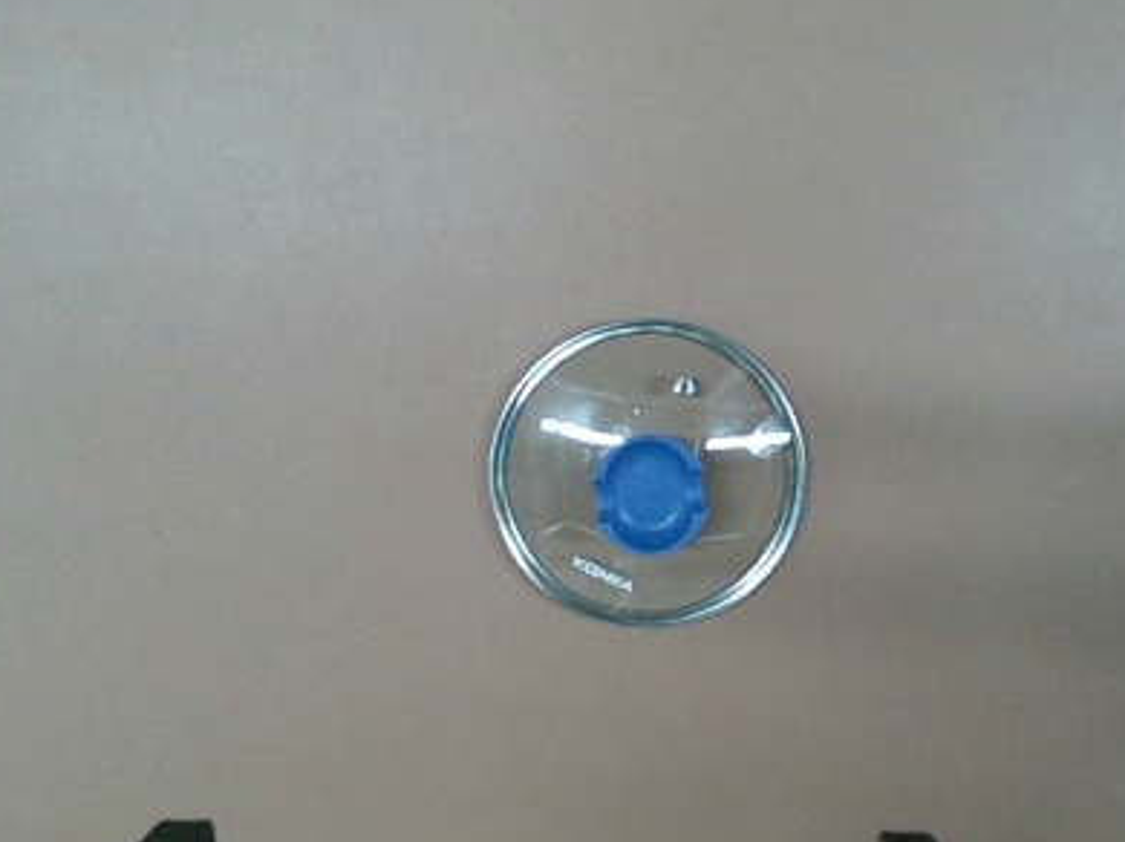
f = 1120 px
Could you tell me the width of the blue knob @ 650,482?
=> 5.3 centimeters
